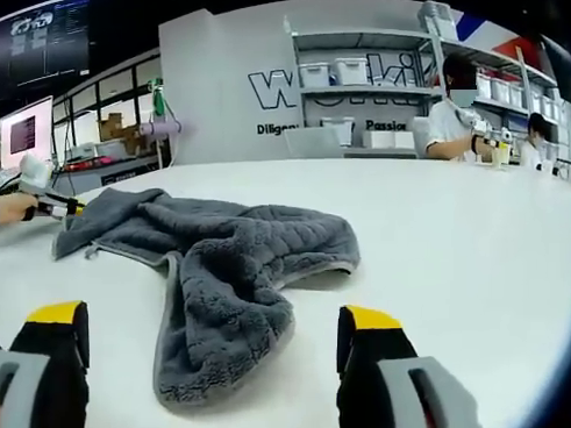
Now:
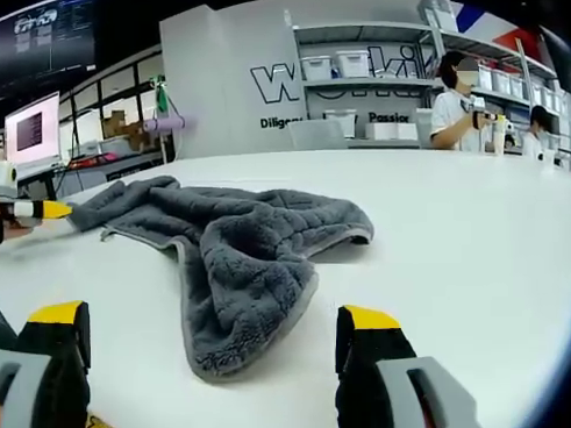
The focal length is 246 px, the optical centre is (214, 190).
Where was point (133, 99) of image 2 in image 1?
[131, 102]
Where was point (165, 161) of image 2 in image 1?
[161, 165]
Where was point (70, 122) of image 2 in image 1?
[67, 123]
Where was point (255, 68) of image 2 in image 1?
[253, 73]
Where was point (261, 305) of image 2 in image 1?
[231, 349]
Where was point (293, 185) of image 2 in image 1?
[284, 198]
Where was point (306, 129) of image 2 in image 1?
[302, 137]
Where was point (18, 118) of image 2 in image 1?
[12, 120]
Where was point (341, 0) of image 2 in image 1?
[341, 7]
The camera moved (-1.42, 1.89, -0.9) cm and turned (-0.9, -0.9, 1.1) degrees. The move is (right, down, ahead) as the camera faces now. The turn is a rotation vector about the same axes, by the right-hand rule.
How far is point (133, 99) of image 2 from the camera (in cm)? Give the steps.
In image 1: (131, 102)
Lens distortion: too large to triangulate
Depth by eye ≈ 401.2 cm
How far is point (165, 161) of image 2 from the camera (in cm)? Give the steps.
In image 1: (161, 165)
Lens distortion: small
With the camera's turn undone = (161, 165) rotated by (0.9, 0.9, -1.1) degrees = (164, 162)
Disparity in x = 164 - 165 = -1 px, too small to triangulate
Depth by eye ≈ 288.6 cm
